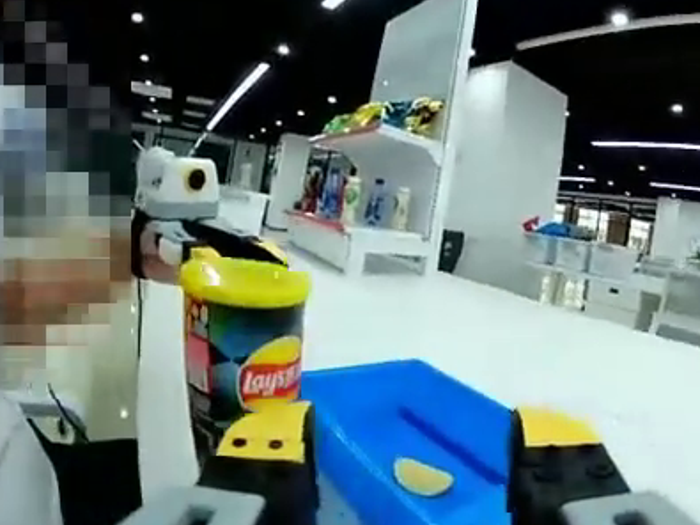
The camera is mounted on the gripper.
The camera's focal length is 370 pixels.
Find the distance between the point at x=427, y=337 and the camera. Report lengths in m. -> 0.736 meters or so.
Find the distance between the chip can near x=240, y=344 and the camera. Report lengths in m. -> 0.163 meters or so.
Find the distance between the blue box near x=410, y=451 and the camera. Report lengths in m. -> 0.352 meters or so.
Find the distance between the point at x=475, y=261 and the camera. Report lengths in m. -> 2.961 meters or so.
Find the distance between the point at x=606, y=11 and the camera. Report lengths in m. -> 1.864 meters or so.
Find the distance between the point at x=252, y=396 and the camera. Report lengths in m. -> 0.169 meters or so.
